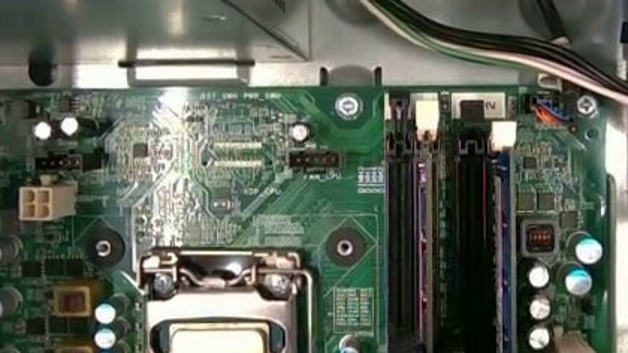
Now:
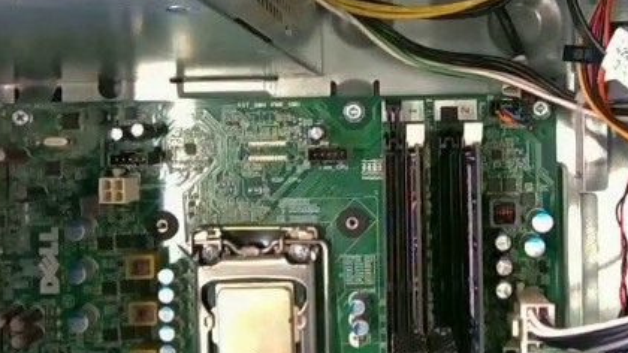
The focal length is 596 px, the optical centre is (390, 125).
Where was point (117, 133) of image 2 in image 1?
[43, 130]
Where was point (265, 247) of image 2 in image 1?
[233, 277]
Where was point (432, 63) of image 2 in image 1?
[450, 45]
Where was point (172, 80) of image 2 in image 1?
[121, 63]
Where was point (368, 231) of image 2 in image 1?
[365, 258]
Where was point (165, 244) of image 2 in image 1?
[107, 272]
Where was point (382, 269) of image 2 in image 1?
[382, 307]
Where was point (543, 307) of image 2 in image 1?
out of view
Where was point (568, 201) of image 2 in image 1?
[617, 222]
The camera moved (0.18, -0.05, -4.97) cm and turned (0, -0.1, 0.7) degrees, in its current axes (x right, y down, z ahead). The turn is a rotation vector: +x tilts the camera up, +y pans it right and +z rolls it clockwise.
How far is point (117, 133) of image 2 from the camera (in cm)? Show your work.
In image 1: (43, 130)
Lens distortion: small
Without the rotation = (43, 130) rotated by (0, 0.1, -0.7) degrees = (44, 134)
Parallax in x = 44 - 117 = -73 px
Pixels from centre = 44 - 390 = -346 px
Depth = (focal length · move right - pixels from centre · move ahead) / parallax = (596 · 0.18 - (-346) · (-4.97)) / (-73) = (107.28 - 1719.62) / (-73) = -1612.34 / (-73) = 22.1 cm
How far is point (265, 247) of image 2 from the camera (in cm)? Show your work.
In image 1: (233, 277)
Lens distortion: small
Without the rotation = (233, 277) rotated by (0, 0.1, -0.7) degrees = (236, 279)
Parallax in y = 279 - 247 = 32 px
Pixels from centre = 279 - 125 = 154 px
Depth = (focal length · move down - pixels from centre · move ahead) / parallax = (596 · (-0.05) - 154 · (-4.97)) / 32 = (-29.8 - (-765.38)) / 32 = 735.58 / 32 = 23.0 cm
